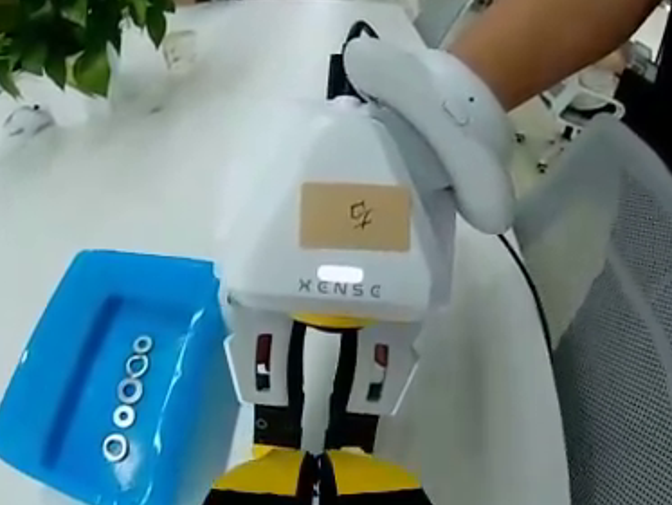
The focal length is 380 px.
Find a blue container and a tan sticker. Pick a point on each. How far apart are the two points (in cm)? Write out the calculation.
Blue container: at (116, 296), depth ≈ 27.9 cm
Tan sticker: at (345, 215), depth ≈ 8.6 cm
Gap across the image ≈ 16.9 cm
Depth gap = 27.9 - 8.6 = 19.3 cm
Total distance = √(gap across the image² + depth gap²) = √(16.9² + 19.3²) = 25.7 cm
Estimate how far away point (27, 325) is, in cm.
26.5
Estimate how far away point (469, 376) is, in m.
0.253
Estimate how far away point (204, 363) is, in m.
0.240
